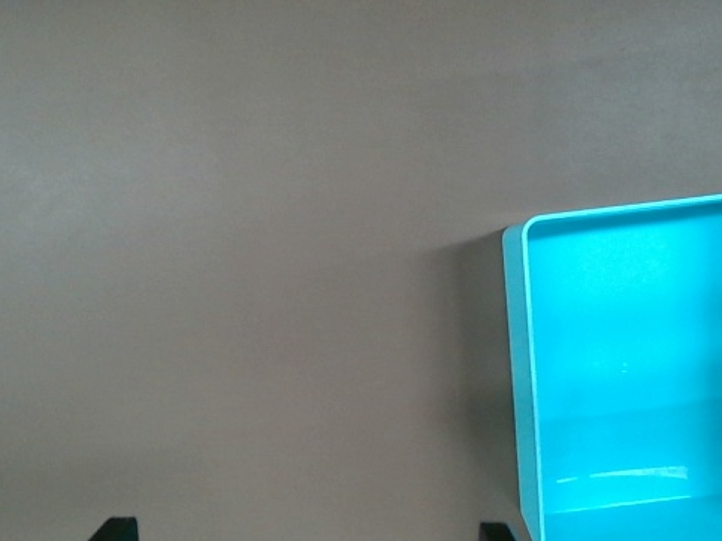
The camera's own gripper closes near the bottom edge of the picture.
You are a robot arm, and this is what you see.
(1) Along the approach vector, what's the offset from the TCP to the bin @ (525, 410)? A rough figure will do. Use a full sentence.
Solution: Along where the gripper points, the separation between its tips and the bin @ (525, 410) is 36 centimeters.
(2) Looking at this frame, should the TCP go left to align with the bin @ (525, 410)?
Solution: No
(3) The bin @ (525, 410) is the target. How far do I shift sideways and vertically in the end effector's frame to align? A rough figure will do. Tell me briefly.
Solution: The gripper should go 17 centimeters right and 6 centimeters down.
